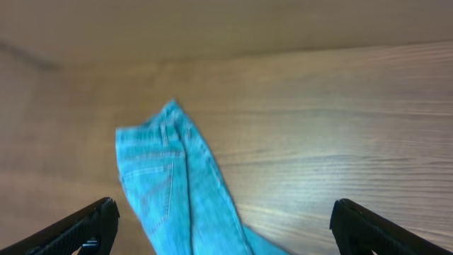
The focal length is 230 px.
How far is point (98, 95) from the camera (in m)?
0.721
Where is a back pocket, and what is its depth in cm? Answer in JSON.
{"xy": [146, 180], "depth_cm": 50.9}
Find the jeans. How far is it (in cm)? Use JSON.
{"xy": [178, 197], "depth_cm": 47.9}
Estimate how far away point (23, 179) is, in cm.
69.2
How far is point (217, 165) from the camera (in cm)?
52.3
